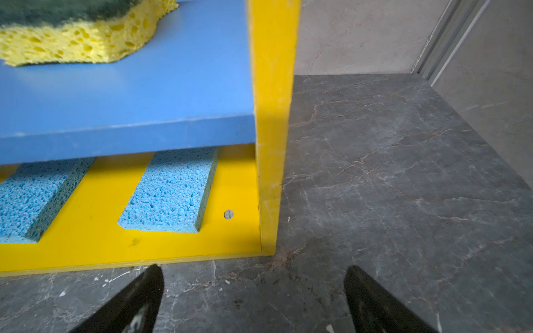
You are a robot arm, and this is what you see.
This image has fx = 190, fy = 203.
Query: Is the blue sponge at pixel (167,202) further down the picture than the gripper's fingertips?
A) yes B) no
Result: B)
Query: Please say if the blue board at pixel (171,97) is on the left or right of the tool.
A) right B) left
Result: B)
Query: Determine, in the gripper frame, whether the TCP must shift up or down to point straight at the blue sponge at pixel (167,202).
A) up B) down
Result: B)
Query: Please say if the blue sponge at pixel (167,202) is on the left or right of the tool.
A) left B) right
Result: A)
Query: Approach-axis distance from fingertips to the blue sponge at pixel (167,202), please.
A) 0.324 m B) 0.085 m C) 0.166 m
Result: B)
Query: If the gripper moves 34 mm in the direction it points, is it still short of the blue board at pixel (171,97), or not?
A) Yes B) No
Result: B)
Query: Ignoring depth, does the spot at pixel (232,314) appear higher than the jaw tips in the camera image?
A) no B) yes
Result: A)
